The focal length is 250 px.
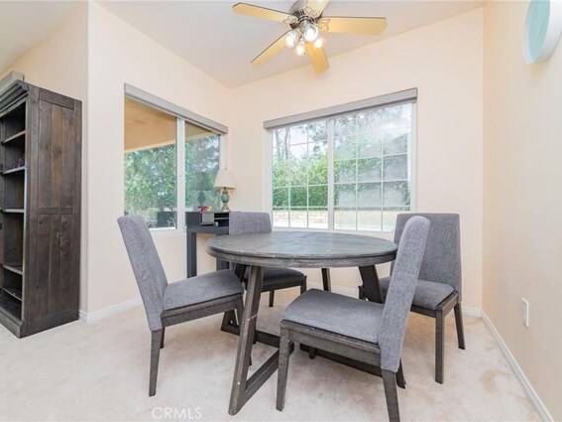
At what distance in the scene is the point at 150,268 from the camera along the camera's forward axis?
121 centimetres

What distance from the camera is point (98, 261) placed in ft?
6.79

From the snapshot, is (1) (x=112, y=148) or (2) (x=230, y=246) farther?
(1) (x=112, y=148)

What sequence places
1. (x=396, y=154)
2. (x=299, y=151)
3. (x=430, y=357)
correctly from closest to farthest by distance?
(x=430, y=357) → (x=396, y=154) → (x=299, y=151)

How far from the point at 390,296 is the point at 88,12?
3.00 meters

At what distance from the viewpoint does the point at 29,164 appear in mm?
1791

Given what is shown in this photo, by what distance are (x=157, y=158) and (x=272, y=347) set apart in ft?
7.25

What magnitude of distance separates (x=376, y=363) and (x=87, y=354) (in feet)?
5.69

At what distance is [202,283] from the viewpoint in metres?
1.50

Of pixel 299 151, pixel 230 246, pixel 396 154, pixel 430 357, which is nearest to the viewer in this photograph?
pixel 230 246

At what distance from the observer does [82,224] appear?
206 cm

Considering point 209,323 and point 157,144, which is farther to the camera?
point 157,144

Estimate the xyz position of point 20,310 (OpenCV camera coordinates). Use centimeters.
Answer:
(-212, 80, 194)

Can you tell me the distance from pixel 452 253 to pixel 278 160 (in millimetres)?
2224

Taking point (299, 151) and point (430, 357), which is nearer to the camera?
point (430, 357)

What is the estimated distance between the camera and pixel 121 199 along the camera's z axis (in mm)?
2234

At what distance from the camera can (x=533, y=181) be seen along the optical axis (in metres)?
1.42

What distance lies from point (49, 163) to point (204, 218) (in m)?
1.42

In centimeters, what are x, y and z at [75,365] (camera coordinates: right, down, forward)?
(-122, 92, 144)

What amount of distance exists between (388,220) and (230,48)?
8.13 ft

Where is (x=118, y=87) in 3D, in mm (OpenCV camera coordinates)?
(-1481, -1117, 2221)

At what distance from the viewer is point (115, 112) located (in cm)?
220

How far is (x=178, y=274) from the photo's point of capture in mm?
2874
